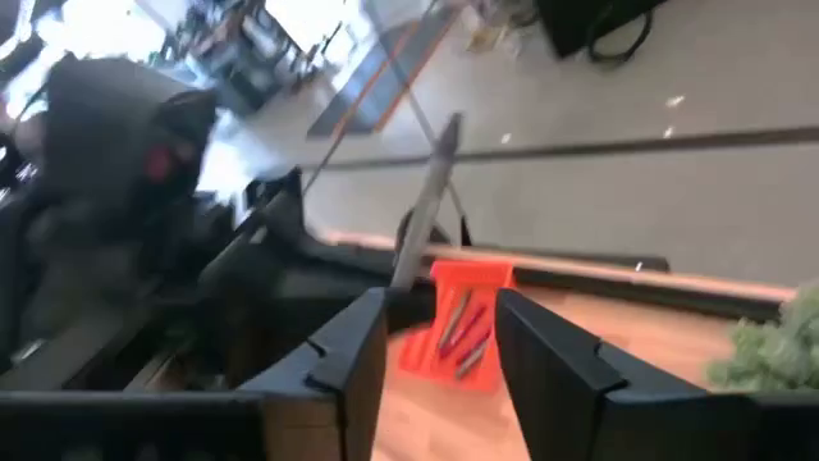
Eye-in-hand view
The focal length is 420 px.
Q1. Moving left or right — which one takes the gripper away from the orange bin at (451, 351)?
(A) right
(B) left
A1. B

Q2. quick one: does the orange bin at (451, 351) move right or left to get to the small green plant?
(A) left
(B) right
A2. B

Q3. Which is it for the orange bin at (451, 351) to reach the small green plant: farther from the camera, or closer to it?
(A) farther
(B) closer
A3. B

